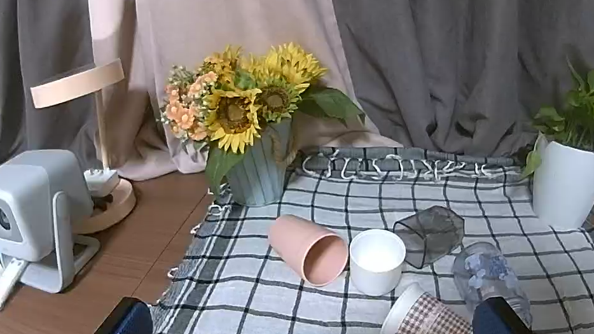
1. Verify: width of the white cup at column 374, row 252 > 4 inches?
no
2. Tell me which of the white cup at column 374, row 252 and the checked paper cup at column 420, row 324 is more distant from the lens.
the white cup
